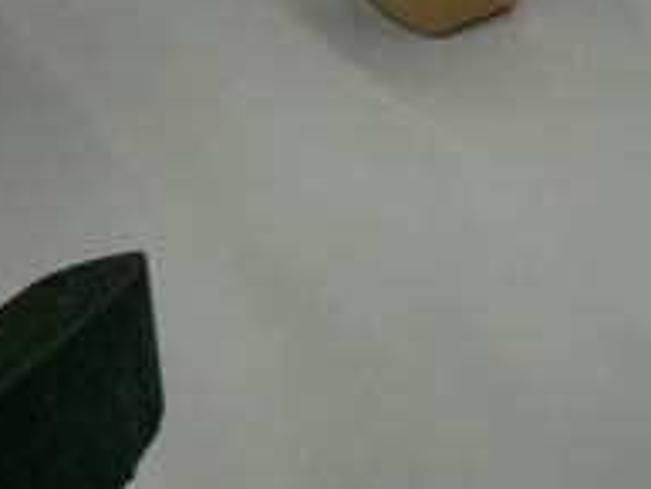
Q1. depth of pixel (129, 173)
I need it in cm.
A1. Approximately 27.4 cm.

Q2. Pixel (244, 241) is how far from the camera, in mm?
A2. Approximately 246 mm.

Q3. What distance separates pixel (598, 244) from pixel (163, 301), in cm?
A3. I'd say 13.7 cm.

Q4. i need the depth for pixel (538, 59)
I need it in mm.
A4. Its depth is about 296 mm.

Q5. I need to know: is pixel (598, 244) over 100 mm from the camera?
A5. yes

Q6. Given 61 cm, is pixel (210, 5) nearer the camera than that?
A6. yes

